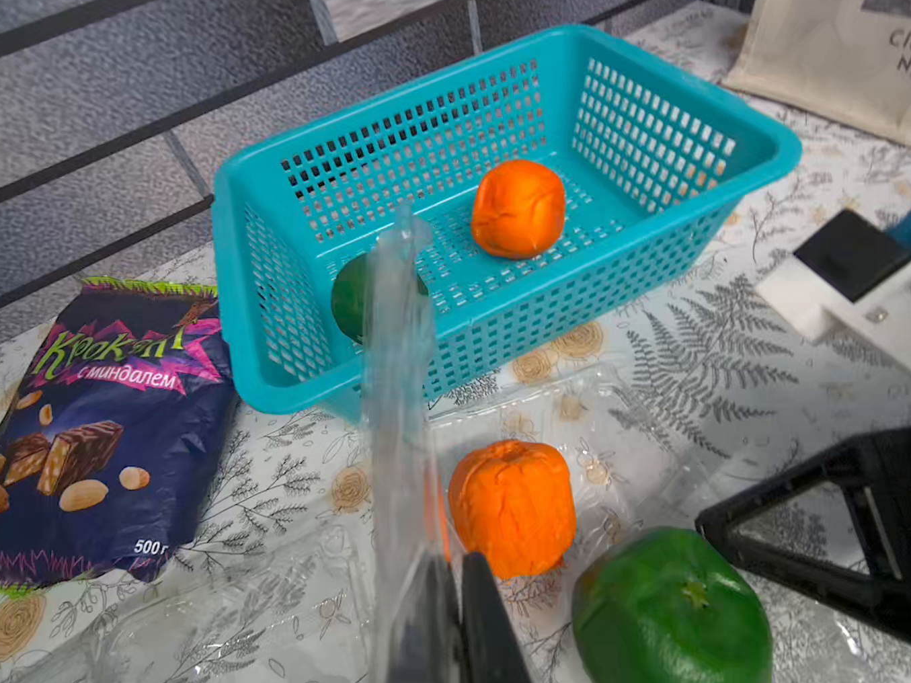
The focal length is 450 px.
How far does the orange fruit @ [518, 219] sit from the dark purple foil snack bag @ [83, 491]? Round it.
The distance is about 32 centimetres.
How wide do my fingers need to spread to hold the orange fruit @ [518, 219]? Round it.
I'd put it at 7 centimetres.
